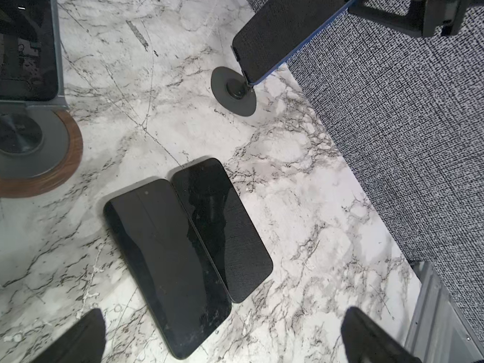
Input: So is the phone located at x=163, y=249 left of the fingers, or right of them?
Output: left
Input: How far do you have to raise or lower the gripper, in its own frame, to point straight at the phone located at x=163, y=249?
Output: down: 67 millimeters
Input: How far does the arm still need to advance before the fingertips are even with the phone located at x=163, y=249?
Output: 119 millimeters
